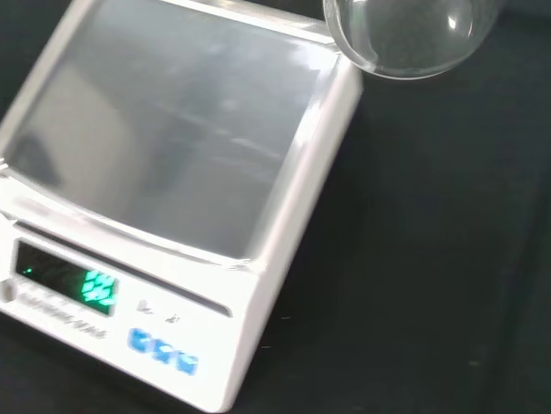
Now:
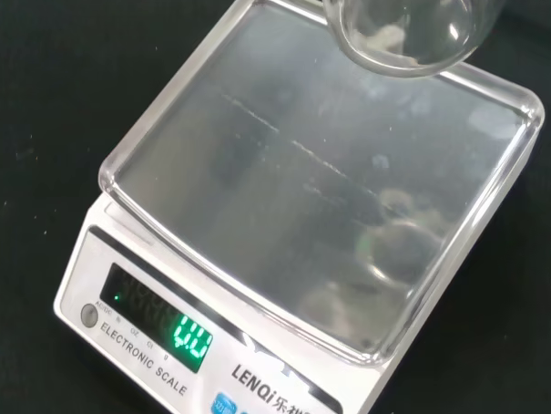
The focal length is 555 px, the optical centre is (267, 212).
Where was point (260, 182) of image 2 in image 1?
[130, 141]
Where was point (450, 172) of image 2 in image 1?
[283, 103]
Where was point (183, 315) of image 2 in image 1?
[87, 271]
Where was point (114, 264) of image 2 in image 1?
[18, 241]
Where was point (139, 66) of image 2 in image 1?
[14, 66]
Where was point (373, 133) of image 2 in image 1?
[219, 82]
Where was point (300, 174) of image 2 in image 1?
[163, 128]
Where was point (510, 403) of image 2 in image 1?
[373, 284]
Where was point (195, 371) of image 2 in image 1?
[108, 315]
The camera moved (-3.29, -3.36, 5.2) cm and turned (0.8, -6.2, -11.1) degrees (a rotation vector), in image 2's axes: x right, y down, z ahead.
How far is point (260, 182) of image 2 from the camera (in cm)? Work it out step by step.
Match in image 1: (130, 141)
Lens distortion: small
Without the rotation = (130, 141) rotated by (-0.8, 6.2, 11.1) degrees = (207, 131)
Disparity in x = 207 - 260 = -53 px
Pixels from centre = 207 - 267 = -60 px
Depth = (focal length · move right - pixels from centre · move ahead) / disparity = (555 · (-3.29) - (-60) · 5.2) / (-53) = (-1825.95 - (-312)) / (-53) = -1513.95 / (-53) = 28.6 cm
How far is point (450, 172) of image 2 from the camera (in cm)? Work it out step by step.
Match in image 1: (283, 103)
Lens distortion: small
Without the rotation = (283, 103) rotated by (-0.8, 6.2, 11.1) degrees = (363, 121)
Disparity in x = 363 - 450 = -87 px
Pixels from centre = 363 - 267 = 96 px
Depth = (focal length · move right - pixels from centre · move ahead) / disparity = (555 · (-3.29) - 96 · 5.2) / (-87) = (-1825.95 - 499.2) / (-87) = -2325.15 / (-87) = 26.7 cm
